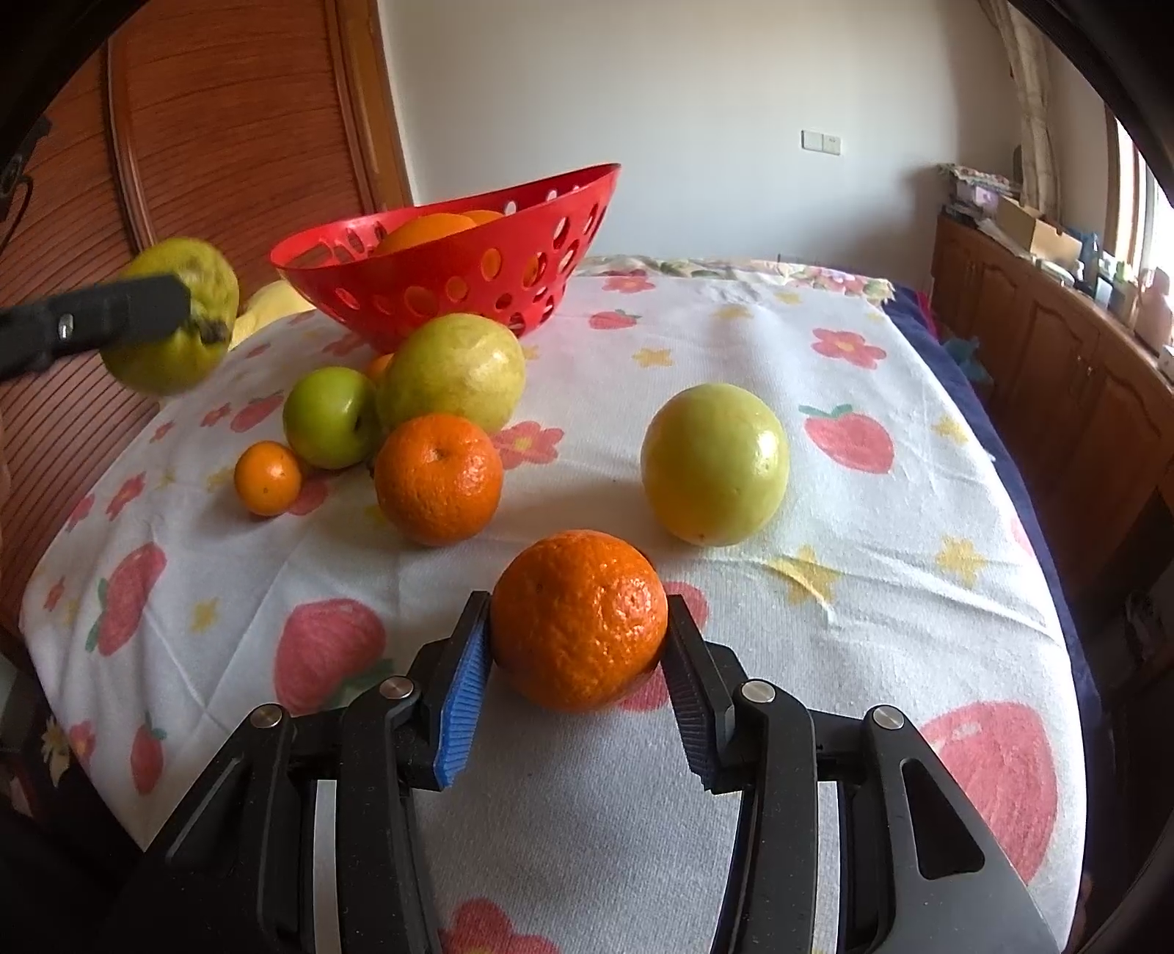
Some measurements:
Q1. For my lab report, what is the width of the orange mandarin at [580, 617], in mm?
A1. 40 mm

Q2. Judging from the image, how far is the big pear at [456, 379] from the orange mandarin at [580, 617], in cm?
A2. 11.0 cm

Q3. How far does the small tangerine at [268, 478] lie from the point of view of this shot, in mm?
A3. 166 mm

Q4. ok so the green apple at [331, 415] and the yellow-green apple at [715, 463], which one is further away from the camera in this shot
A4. the green apple

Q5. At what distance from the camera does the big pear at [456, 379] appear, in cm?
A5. 16.4 cm

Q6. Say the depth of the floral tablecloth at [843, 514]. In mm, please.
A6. 149 mm

